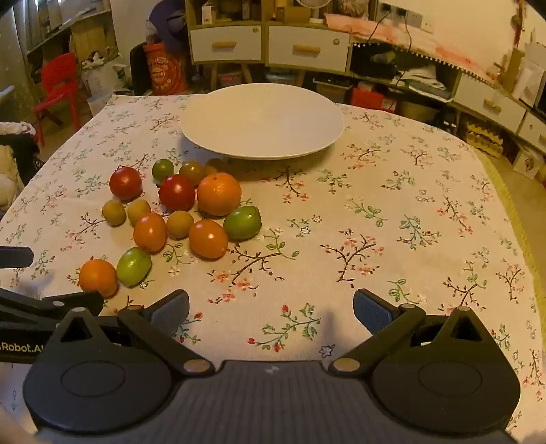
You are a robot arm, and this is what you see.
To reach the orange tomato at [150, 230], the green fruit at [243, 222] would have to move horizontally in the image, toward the left.
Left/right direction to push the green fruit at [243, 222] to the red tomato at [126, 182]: left.
